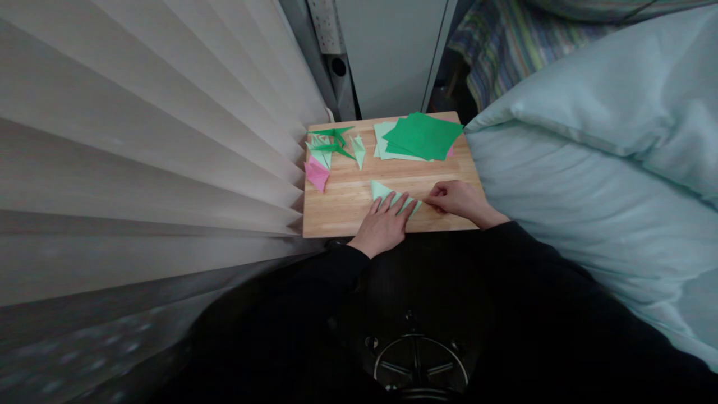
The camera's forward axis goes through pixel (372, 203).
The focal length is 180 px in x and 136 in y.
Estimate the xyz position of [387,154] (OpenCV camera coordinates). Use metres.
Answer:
(0.036, -0.160, 0.435)

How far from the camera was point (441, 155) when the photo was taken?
1.396ft

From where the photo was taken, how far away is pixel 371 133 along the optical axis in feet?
1.528

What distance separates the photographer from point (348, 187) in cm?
41.6

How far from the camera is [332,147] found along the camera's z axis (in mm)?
434

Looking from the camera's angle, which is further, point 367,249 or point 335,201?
point 335,201

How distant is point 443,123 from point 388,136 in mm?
148

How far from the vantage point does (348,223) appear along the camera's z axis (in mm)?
387

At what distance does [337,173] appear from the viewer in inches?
16.96

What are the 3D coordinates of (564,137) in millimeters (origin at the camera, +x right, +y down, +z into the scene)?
(332, -153, 308)

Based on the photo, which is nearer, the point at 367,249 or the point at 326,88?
the point at 367,249

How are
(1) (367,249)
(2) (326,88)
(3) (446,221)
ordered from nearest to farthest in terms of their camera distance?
(1) (367,249), (3) (446,221), (2) (326,88)

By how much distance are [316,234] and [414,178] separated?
0.276 metres

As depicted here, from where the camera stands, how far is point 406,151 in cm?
43.6

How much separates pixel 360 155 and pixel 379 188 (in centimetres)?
12.4

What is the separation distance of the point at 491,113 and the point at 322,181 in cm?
41.2

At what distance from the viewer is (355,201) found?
15.80 inches

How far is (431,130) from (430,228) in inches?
12.93

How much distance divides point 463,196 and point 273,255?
0.387m

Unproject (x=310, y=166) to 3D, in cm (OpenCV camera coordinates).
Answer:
(-14.1, -11.4, 40.2)

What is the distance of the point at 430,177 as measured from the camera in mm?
409

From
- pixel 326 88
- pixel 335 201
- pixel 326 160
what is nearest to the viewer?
pixel 335 201
